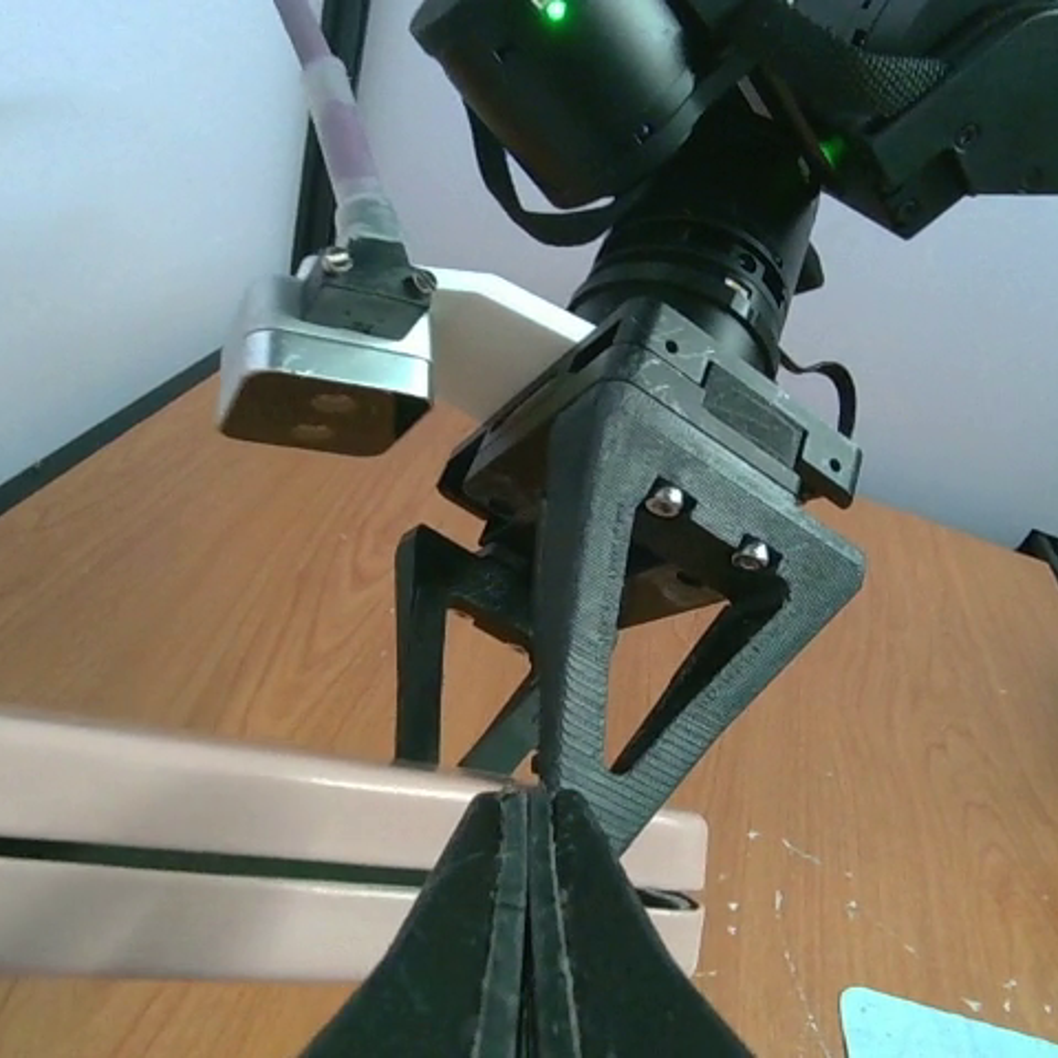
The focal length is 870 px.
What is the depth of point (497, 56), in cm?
19.3
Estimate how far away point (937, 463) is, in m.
0.780
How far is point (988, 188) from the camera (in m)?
0.216
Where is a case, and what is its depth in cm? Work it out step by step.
Location: (82, 772)
Opposite edges: (152, 978), (159, 729)
Size in pixels = √((159 - 152)² + (978 - 729)²) = 249 px
Actual size ≈ 3.5 cm
Depth = focal length · actual size / size in pixels = 870 · 3.5 / 249 = 12.2 cm
